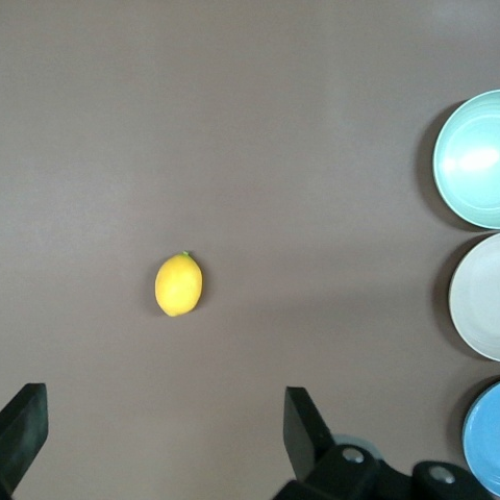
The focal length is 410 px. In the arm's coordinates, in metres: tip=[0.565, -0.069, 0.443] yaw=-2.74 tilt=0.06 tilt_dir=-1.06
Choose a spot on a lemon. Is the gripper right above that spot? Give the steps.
Lemon: at (180, 275)
Where the gripper would land: (186, 290)
Error right in the picture ≈ -0.008 m
Error up in the picture ≈ 0.021 m
Picture right, in the arm's axes = (cos(yaw), sin(yaw)) = (cos(-2.74), sin(-2.74)) = (-0.920, -0.391)
Picture up, in the arm's axes = (-sin(yaw), cos(yaw)) = (0.391, -0.920)
Move = error right × picture right + error up × picture up = -0.008 × (-0.920, -0.391) + 0.021 × (0.391, -0.920) = (0.016, -0.016) m
New position = tip + move = (0.565, -0.069) + (0.016, -0.016) = (0.581, -0.085) m
Distance to move = √(0.016² + (-0.016)²) = 0.023 m
Lined up (within 0.02 m)? 0.023 ≥ 0.02, so no
